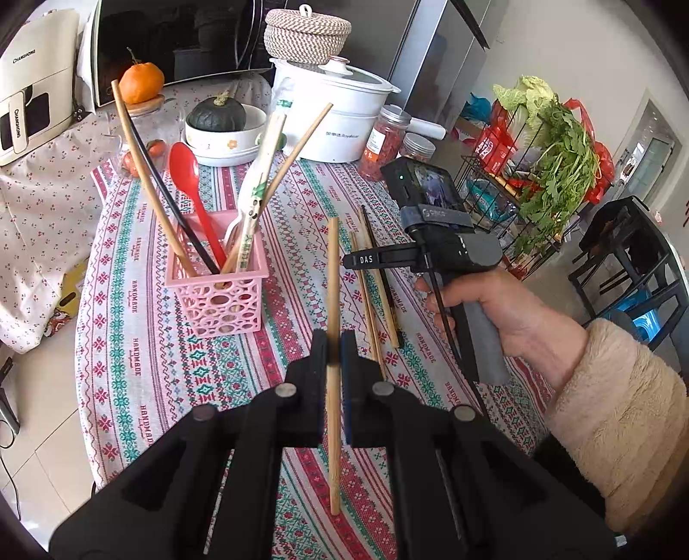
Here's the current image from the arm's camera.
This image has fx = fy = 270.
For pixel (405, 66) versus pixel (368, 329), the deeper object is pixel (405, 66).
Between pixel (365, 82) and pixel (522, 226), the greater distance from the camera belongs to pixel (522, 226).
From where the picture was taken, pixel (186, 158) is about 0.182 m away.
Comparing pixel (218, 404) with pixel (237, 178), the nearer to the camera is pixel (218, 404).
